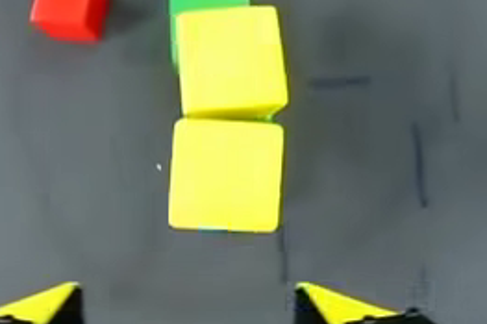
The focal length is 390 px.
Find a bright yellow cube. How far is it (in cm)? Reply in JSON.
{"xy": [230, 47], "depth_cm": 10.9}
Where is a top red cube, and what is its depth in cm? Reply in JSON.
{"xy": [69, 6], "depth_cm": 17.3}
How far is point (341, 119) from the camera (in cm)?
19.5
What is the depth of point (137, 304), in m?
0.191
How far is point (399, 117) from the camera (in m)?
0.194
